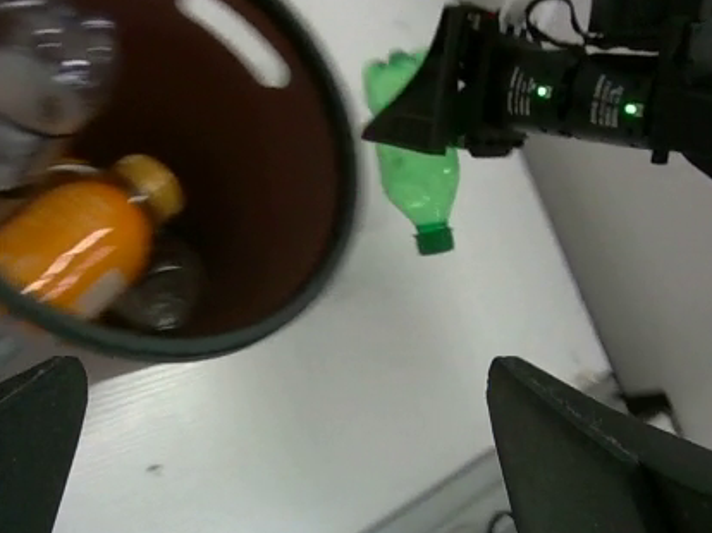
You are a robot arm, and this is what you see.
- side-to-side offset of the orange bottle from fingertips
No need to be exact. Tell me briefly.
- Maybe 107 mm to the left.
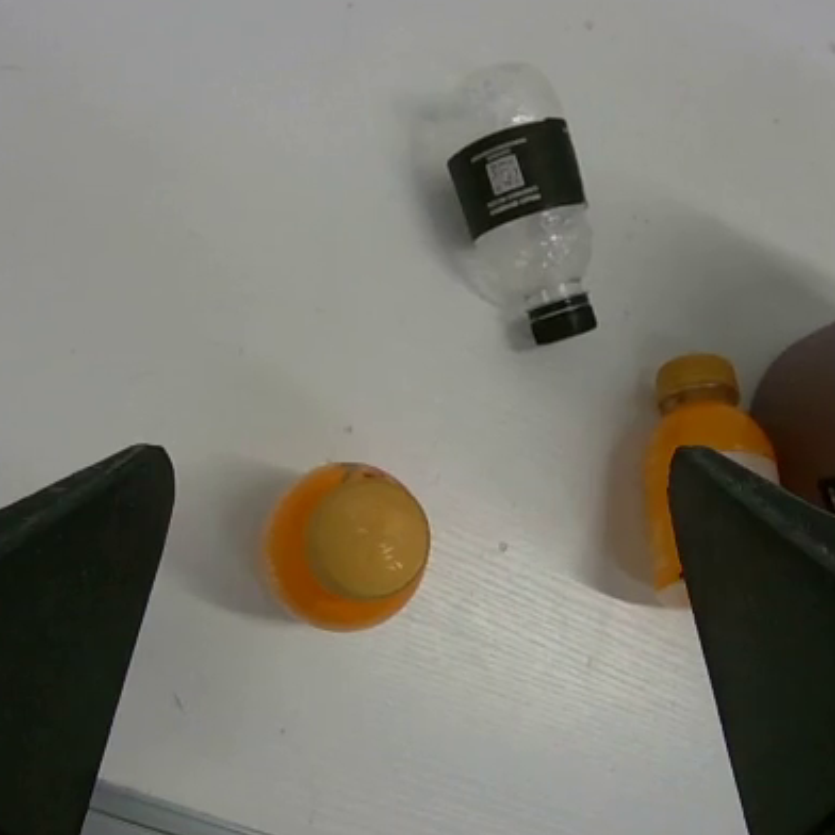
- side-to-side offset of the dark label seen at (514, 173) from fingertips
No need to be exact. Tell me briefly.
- Maybe 35 mm to the right.
